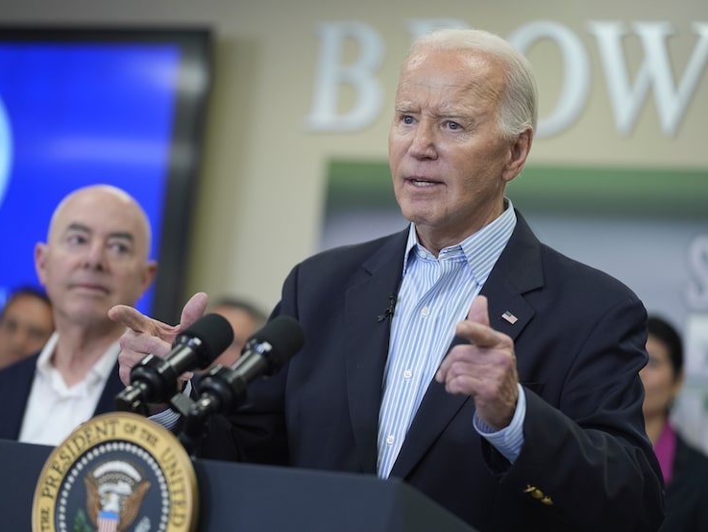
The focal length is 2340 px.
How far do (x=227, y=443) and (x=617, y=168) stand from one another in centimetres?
583

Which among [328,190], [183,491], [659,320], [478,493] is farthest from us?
[328,190]

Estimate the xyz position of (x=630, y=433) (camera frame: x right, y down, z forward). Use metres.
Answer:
(0.50, 0.30, 4.20)

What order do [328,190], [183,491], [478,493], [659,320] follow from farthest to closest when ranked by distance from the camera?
[328,190] > [659,320] > [478,493] > [183,491]

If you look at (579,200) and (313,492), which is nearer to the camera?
(313,492)

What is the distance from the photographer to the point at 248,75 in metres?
11.3

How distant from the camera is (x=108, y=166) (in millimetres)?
11247

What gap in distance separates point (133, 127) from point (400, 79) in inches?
253

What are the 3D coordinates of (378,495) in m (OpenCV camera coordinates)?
(0.03, 0.31, 3.16)

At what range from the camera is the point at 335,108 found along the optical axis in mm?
11000

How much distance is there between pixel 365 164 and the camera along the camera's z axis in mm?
10781

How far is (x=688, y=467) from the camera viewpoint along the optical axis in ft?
28.8

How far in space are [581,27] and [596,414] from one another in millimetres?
6395

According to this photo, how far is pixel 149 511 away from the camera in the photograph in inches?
126

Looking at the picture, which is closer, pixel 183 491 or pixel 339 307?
pixel 183 491

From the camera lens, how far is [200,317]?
3960 millimetres

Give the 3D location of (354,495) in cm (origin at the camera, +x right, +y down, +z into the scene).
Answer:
(0, 31, 318)

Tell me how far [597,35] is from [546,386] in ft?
20.0

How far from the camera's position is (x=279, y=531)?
3215 millimetres

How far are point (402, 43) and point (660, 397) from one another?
8.36ft

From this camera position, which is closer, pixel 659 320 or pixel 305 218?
pixel 659 320

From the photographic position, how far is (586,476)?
387 centimetres

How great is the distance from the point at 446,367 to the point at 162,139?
24.9 feet
